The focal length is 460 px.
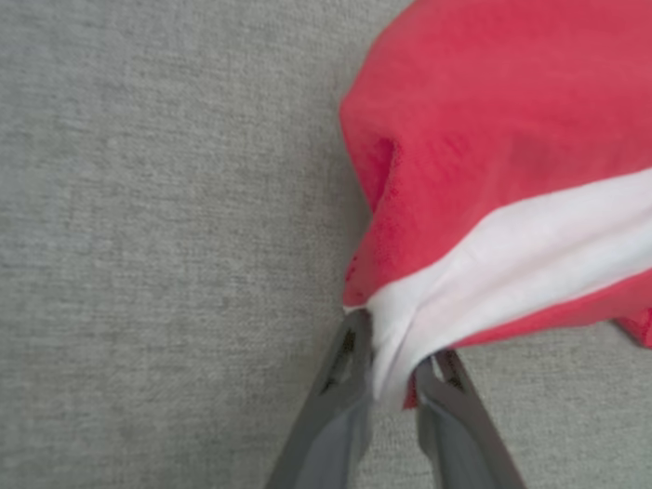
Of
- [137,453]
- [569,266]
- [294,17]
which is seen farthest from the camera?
[294,17]

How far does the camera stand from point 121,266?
0.11 metres

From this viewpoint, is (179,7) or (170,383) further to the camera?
(179,7)

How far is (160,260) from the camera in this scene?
0.355 ft

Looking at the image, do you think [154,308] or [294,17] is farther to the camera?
[294,17]

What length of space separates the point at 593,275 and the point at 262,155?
9.8 centimetres

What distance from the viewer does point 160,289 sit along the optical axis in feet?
0.35

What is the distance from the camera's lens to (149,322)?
0.10 m

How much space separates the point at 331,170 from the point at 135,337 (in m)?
0.06

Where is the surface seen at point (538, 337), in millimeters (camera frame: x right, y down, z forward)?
(66, 29, 133)

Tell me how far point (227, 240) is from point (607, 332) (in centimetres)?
12.8

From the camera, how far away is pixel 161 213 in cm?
11.2

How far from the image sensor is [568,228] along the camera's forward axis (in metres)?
0.12

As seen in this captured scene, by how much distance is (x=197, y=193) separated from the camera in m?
0.12

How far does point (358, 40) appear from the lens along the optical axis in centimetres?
14.8

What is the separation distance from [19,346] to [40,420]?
0.049 feet

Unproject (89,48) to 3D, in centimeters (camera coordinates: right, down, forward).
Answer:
(-5.5, -4.6, 12.0)

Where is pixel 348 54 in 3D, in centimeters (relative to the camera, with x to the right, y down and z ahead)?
(0.7, -5.8, 14.5)

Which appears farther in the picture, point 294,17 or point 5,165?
point 294,17

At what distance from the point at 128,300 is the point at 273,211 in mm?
39

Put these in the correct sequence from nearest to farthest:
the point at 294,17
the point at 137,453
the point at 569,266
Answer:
1. the point at 137,453
2. the point at 569,266
3. the point at 294,17

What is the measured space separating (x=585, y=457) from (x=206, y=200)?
0.14 metres

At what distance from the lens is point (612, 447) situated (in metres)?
0.13
